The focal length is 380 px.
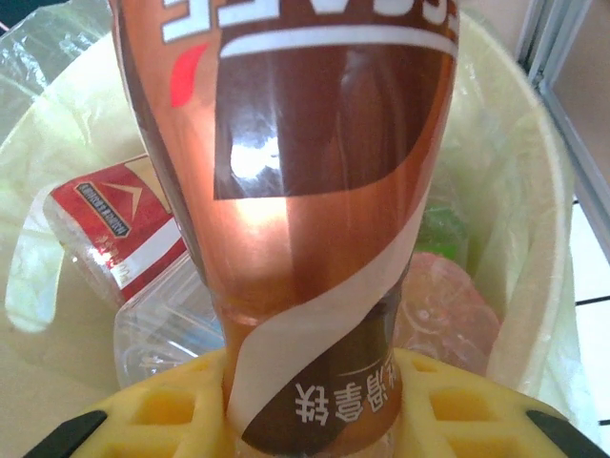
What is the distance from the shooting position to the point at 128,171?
192 mm

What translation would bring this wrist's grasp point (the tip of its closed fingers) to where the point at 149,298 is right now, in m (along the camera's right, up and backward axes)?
(-0.074, 0.004, -0.080)

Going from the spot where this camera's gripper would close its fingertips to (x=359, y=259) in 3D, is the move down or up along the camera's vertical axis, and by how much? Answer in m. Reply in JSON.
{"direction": "up", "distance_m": 0.030}

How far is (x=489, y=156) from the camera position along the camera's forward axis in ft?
0.504

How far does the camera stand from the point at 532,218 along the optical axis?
0.129 m

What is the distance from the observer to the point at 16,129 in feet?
0.648

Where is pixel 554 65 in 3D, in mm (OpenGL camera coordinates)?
(297, 199, -443)

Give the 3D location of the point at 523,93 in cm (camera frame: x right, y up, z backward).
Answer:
(7.6, 4.8, -12.9)

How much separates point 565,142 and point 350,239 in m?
0.478

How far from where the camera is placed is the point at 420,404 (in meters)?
0.067

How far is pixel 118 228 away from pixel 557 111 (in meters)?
0.496

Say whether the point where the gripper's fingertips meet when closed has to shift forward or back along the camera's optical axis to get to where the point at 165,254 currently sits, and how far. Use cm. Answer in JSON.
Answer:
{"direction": "forward", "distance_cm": 8.8}

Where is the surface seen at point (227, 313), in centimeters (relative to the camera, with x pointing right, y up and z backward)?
(-1.4, -1.4, -6.7)

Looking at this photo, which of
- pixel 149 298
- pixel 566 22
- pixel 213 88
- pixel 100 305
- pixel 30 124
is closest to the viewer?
pixel 213 88

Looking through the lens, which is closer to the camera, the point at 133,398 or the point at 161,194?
the point at 133,398

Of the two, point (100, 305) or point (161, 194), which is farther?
point (100, 305)

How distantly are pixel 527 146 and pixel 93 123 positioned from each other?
0.229 metres

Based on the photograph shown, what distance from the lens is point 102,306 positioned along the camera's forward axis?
0.235 meters

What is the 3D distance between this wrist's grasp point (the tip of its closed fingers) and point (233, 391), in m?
0.027

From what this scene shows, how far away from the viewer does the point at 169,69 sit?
5.3 cm

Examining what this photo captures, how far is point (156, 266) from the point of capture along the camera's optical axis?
0.180 metres

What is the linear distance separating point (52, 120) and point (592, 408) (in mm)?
462

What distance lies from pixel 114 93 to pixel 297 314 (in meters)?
0.225

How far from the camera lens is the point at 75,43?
20.6cm

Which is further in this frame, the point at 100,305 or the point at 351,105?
the point at 100,305

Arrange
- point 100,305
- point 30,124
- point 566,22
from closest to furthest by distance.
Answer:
point 30,124 < point 100,305 < point 566,22

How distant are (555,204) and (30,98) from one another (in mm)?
250
